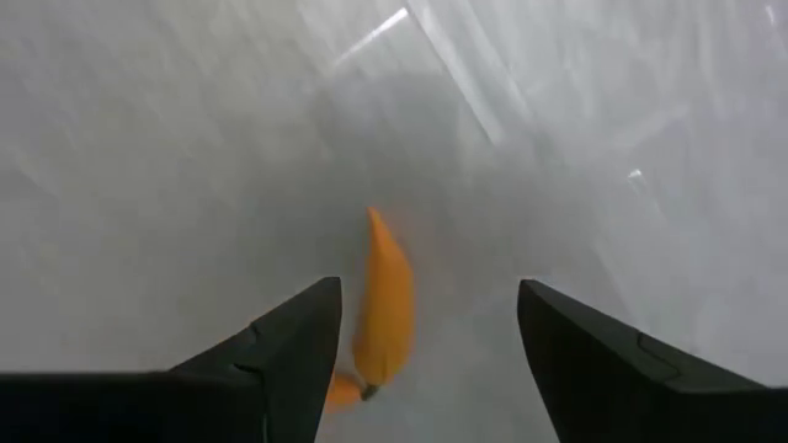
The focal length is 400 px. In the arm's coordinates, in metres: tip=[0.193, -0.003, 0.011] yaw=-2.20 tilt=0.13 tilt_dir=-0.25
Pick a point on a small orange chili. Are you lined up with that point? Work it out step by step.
Small orange chili: pixel (384, 302)
Where the gripper would land: (431, 269)
Offset right in the picture ≈ -0.013 m
Offset up in the picture ≈ -0.007 m
Picture right, in the arm's axes = (cos(yaw), sin(yaw)) = (cos(-2.20), sin(-2.20)) = (-0.589, -0.808)
Picture up, in the arm's axes = (-sin(yaw), cos(yaw)) = (0.808, -0.589)
Move = offset right * picture right + offset up * picture up = -0.013 * (-0.589, -0.808) + (-0.007) * (0.808, -0.589) = (0.002, 0.015) m
Goal = tip + move = (0.193, -0.003) + (0.002, 0.015) = (0.195, 0.012) m
Length of the move = sqrt(0.002^2 + 0.015^2) = 0.015 m
Lined up (within 0.02 m)? 0.015 < 0.02, so yes
